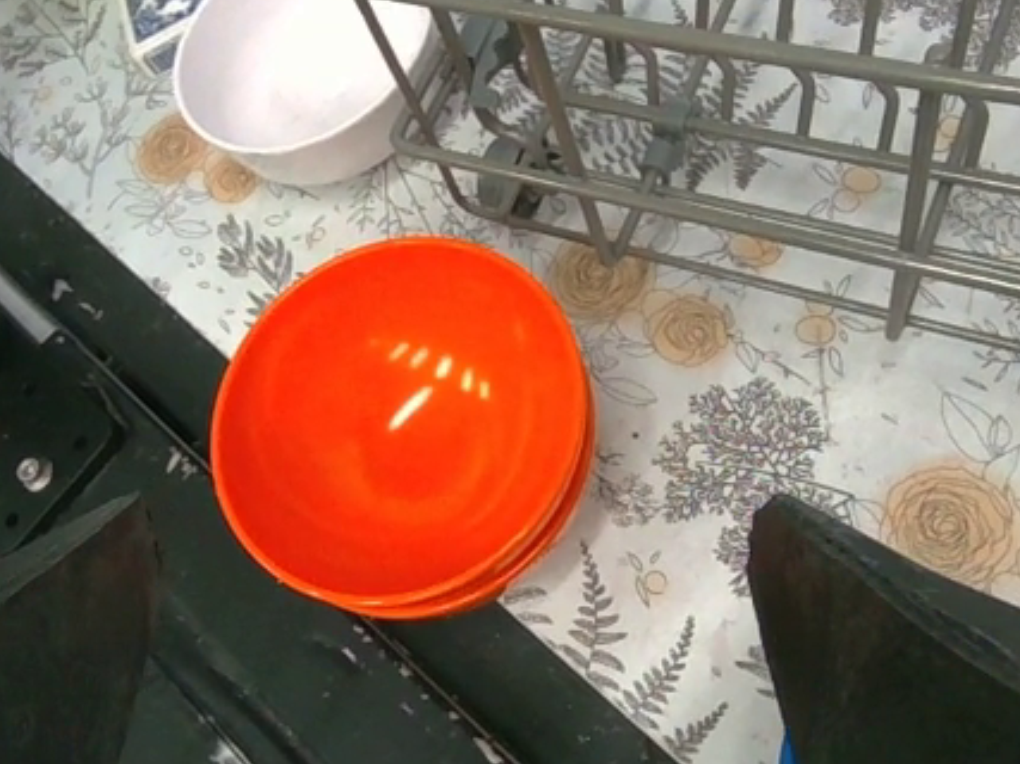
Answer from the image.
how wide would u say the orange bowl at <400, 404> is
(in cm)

about 11.3cm

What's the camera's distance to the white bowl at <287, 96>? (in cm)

about 44.8cm

